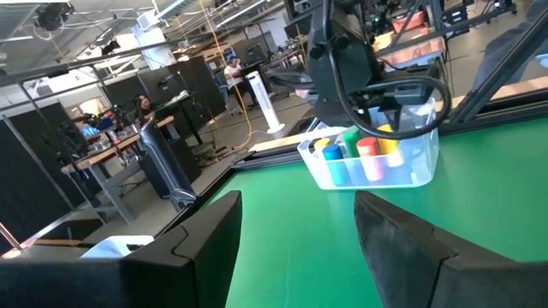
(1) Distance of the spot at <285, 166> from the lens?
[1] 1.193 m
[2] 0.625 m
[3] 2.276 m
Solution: 2
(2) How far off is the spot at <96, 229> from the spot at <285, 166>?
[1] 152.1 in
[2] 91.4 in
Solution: 1
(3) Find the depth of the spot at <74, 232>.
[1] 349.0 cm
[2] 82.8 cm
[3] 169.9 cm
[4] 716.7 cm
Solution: 1
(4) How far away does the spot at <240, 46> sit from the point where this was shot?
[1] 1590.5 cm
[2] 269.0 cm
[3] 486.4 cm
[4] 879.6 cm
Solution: 3
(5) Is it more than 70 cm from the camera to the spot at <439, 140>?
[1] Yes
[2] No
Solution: 2
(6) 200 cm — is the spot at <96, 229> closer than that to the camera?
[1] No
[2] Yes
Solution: 1
